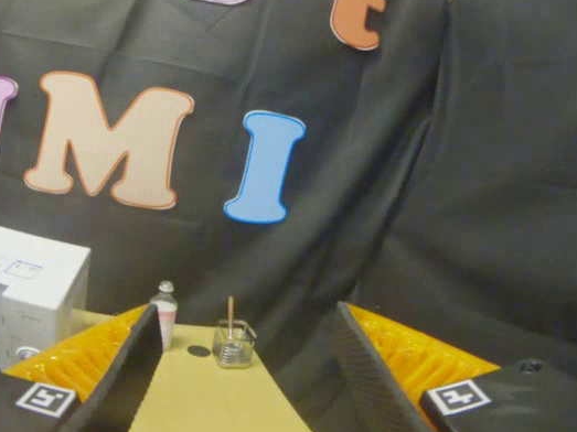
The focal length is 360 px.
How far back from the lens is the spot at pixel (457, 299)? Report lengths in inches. 26.2 in.
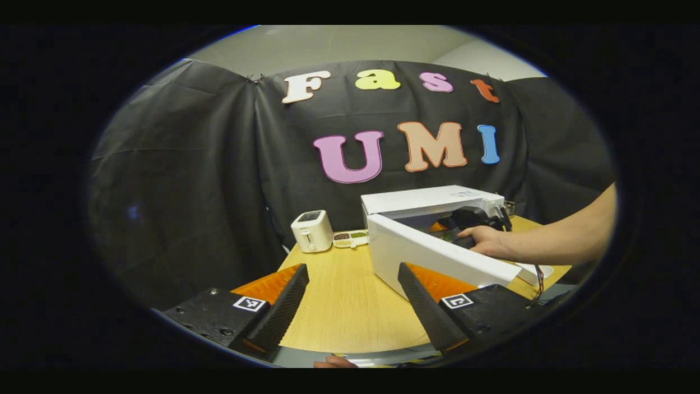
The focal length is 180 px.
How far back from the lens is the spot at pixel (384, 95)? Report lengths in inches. 26.6 in.
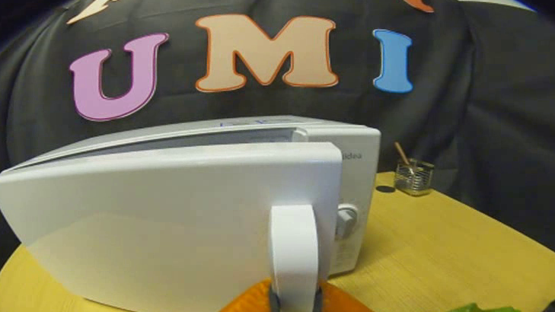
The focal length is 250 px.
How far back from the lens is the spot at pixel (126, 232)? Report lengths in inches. 5.7 in.
